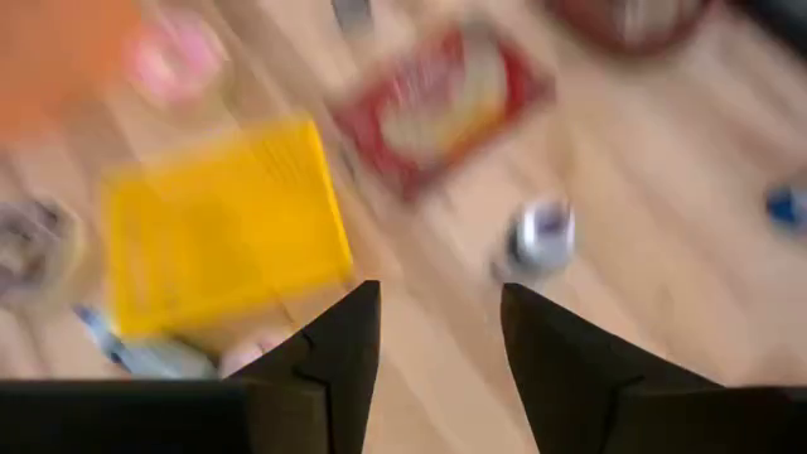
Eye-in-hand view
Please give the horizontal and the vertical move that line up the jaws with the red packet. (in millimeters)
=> 30 millimetres to the right, then 42 millimetres up.
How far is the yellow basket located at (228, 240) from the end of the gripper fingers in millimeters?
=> ~255 millimetres.
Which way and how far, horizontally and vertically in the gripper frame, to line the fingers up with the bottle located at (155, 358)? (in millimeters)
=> 172 millimetres to the left, then 116 millimetres down.
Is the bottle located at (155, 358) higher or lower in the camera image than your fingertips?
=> Lower.
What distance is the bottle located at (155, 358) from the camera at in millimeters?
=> ~263 millimetres.
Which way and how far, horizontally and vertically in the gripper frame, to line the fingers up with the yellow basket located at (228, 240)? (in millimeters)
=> 147 millimetres to the left, then 65 millimetres down.
